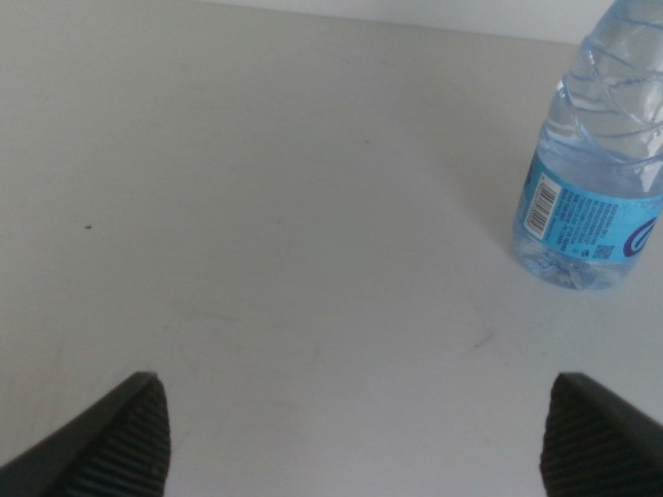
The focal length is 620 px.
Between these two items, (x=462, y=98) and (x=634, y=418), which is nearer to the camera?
(x=634, y=418)

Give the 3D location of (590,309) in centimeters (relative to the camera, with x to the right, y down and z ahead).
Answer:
(12.8, 3.0, 31.0)

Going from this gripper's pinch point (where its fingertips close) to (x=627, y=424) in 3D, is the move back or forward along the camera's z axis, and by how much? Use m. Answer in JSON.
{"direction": "back", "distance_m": 0.024}

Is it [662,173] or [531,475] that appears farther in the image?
[662,173]

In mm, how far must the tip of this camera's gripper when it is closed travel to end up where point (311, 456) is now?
127

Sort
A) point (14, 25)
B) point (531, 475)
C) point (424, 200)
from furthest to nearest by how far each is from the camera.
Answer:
1. point (14, 25)
2. point (424, 200)
3. point (531, 475)

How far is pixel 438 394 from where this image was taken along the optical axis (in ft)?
0.863

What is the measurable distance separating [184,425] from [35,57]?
358 millimetres

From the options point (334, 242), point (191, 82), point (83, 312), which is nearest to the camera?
point (83, 312)

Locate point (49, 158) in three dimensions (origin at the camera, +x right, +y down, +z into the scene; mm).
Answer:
(-168, -54, 373)

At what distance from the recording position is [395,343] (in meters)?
0.283

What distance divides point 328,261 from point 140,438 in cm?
22.5

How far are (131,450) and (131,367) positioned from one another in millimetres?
173

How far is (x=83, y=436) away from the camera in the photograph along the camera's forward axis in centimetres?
8.8

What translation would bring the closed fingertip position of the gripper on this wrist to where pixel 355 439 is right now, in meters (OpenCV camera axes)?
(0.004, 0.043, 0.124)

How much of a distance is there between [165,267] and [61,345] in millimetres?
62

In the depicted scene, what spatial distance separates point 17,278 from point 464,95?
34.1 cm

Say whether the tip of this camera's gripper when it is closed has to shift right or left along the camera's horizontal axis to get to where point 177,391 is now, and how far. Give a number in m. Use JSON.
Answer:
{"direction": "left", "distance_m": 0.068}

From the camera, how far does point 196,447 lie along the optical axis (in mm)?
235

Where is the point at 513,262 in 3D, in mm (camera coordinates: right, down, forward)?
(97, 8, 334)

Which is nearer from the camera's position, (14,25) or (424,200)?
(424,200)

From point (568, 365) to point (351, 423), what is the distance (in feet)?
0.343

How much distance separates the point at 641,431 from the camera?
0.092 meters

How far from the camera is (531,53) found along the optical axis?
56.5cm

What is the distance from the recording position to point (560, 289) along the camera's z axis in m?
0.320

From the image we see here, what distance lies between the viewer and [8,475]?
78 millimetres

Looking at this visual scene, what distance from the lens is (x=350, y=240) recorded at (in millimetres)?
336
